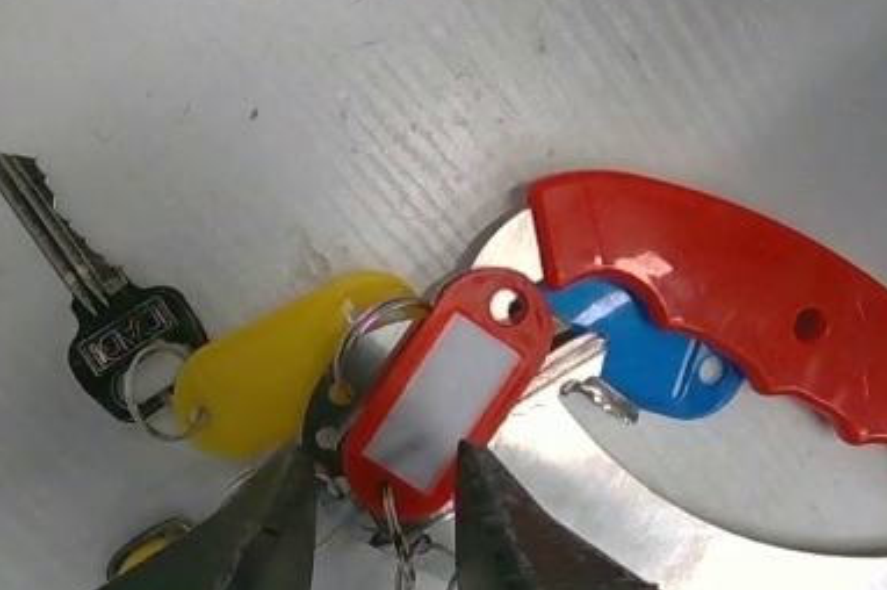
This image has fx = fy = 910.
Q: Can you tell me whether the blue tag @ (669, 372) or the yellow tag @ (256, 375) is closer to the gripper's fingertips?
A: The yellow tag
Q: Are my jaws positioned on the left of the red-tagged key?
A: Yes
